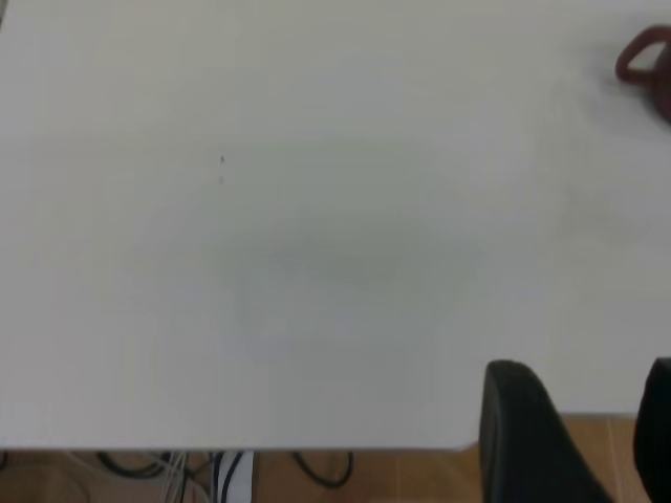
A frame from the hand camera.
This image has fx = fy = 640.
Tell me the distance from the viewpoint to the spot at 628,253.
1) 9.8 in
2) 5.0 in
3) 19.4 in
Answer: 3)
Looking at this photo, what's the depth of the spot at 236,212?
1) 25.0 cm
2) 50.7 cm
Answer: 2)
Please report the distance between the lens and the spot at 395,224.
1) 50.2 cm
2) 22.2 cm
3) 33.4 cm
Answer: 1)
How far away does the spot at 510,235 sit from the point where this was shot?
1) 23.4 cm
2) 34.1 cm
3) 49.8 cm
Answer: 3)
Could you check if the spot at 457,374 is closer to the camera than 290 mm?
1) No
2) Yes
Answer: 1)
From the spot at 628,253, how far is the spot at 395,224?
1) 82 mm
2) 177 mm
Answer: 2)
